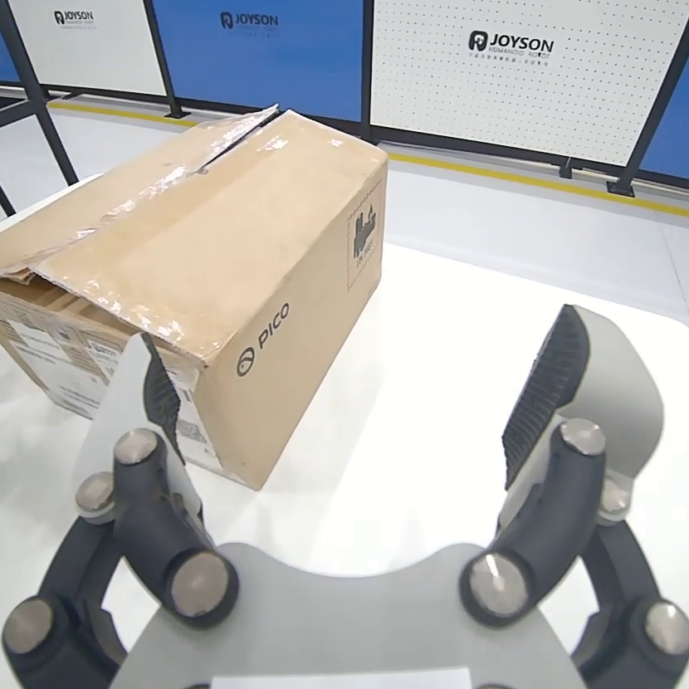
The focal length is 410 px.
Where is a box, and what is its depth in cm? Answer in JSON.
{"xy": [237, 240], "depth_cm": 28.7}
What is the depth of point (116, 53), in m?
2.609
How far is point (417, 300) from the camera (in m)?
0.492
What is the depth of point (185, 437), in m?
0.301
